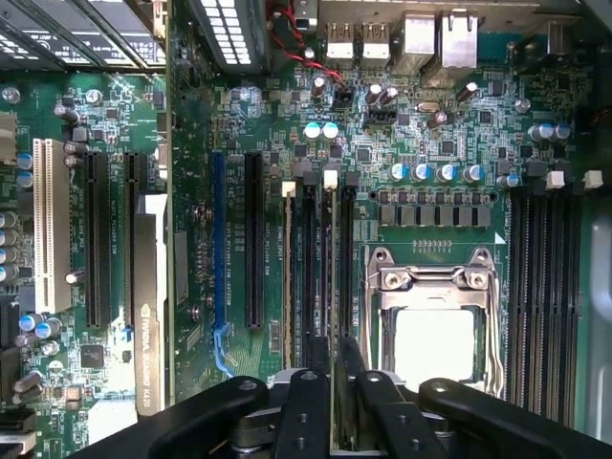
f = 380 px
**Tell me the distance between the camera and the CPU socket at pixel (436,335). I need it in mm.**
199

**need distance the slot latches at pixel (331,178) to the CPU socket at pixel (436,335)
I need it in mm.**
100

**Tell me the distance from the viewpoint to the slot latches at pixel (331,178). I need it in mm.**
183

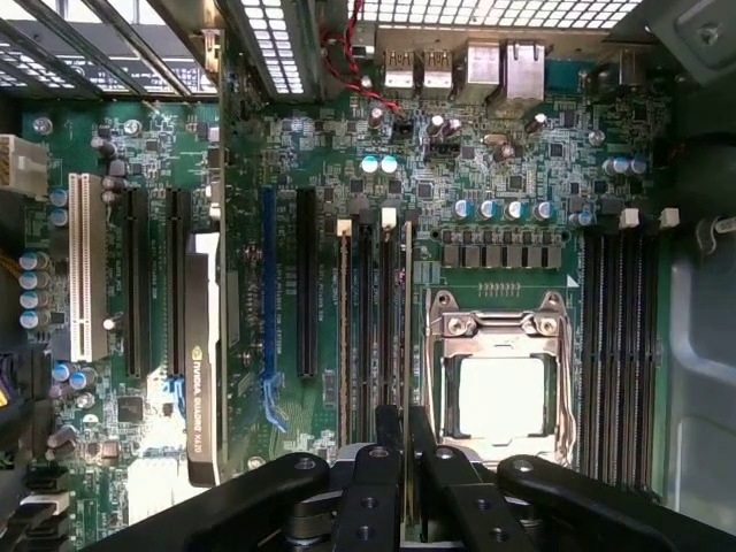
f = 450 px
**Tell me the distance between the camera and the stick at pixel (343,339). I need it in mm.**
219

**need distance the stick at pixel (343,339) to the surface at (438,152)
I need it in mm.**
100

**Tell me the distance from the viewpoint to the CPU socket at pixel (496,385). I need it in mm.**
222

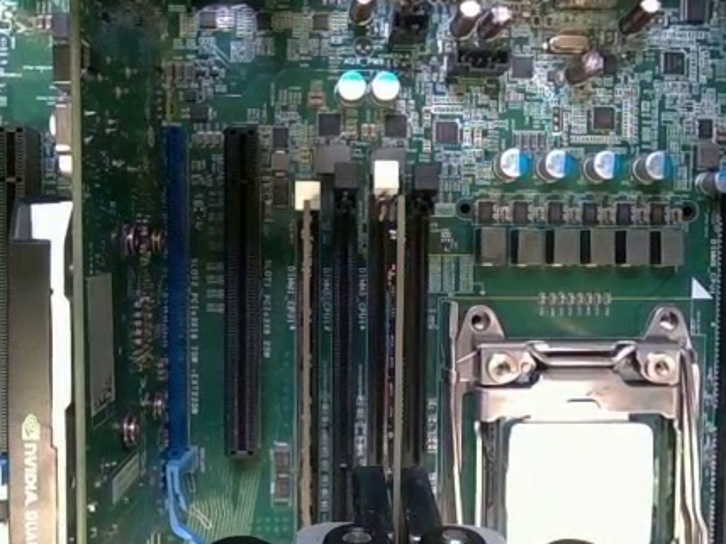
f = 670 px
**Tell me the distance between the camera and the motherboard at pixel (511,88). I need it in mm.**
194

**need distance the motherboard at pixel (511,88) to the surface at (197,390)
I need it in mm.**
124

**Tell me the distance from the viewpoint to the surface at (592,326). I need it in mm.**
196

